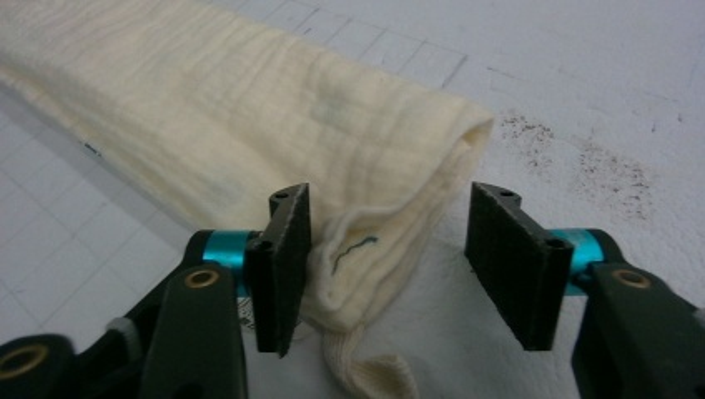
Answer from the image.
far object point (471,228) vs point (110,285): point (110,285)
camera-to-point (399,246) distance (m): 0.091
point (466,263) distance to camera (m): 0.104
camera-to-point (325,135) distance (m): 0.104
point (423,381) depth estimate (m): 0.090
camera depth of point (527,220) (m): 0.072
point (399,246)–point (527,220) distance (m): 0.031
